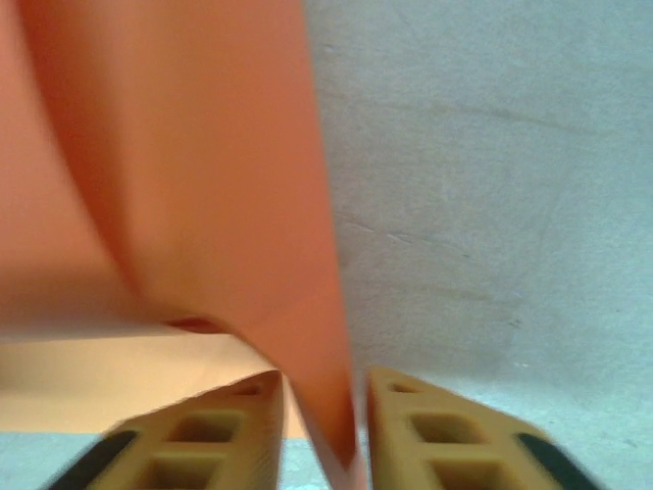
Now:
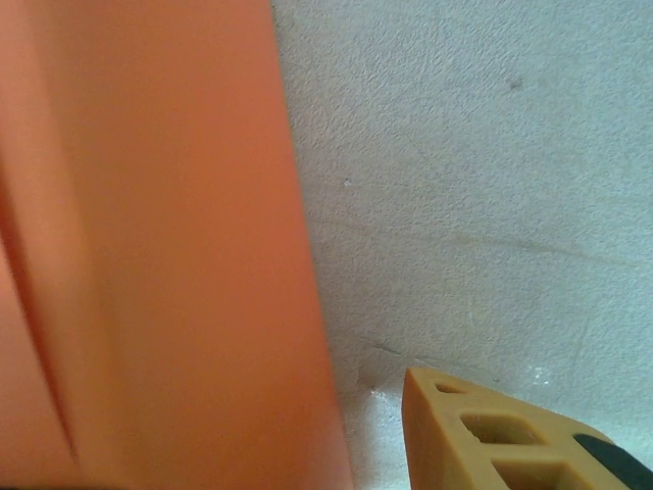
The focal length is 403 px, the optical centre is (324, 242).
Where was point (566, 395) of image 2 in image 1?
[534, 271]
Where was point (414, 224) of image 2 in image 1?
[393, 92]
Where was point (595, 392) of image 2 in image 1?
[561, 267]
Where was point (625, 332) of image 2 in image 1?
[593, 205]
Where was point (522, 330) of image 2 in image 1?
[495, 203]
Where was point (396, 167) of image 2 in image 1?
[378, 33]
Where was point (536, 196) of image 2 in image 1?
[514, 63]
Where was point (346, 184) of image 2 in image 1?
[327, 50]
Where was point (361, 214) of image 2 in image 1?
[341, 82]
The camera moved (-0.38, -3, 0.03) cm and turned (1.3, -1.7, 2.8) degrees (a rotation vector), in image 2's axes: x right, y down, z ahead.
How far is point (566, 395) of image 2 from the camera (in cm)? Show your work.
Match in image 1: (534, 271)
Lens distortion: small
With the camera's turn undone = (534, 271) rotated by (-1.3, 1.7, -2.8) degrees = (551, 270)
Shift in y = 270 - 395 = -125 px
Pixels from centre = 270 - 242 = 28 px
Depth = (focal length * move down - pixels from centre * move ahead) / shift = (403 * (-3) - 28 * 0.03) / (-125) = (-1209 - 0.84) / (-125) = -1209.84 / (-125) = 9.7 cm
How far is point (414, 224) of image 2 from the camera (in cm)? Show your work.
Match in image 1: (393, 92)
Lens distortion: small
With the camera's turn undone = (393, 92) rotated by (-1.3, 1.7, -2.8) degrees = (398, 98)
Shift in y = 98 - 224 = -126 px
Pixels from centre = 98 - 242 = -144 px
Depth = (focal length * move down - pixels from centre * move ahead) / shift = (403 * (-3) - (-144) * 0.03) / (-126) = (-1209 - (-4.32)) / (-126) = -1204.68 / (-126) = 9.6 cm
